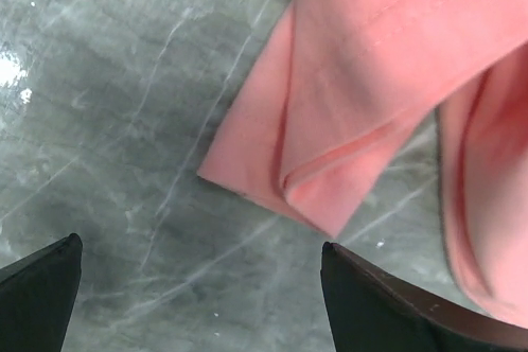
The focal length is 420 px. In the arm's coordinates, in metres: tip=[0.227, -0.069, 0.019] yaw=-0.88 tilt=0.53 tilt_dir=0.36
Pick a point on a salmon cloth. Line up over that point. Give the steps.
Salmon cloth: at (393, 30)
Going straight down, the gripper lands at: (195, 233)
Error right in the image ≈ 0.048 m
Error up in the image ≈ 0.073 m
Image right, in the arm's axes = (cos(yaw), sin(yaw)) = (cos(-0.88), sin(-0.88)) = (0.637, -0.771)
Image up, in the arm's axes = (-sin(yaw), cos(yaw)) = (0.771, 0.637)
Move = error right · image right + error up · image up = 0.048 · (0.637, -0.771) + 0.073 · (0.771, 0.637) = (0.087, 0.009) m
New position = tip + move = (0.227, -0.069) + (0.087, 0.009) = (0.314, -0.060) m
Length of the move = √(0.087² + 0.009²) = 0.087 m
Lined up to begin with (within 0.02 m)? 0.087 ≥ 0.02, so no
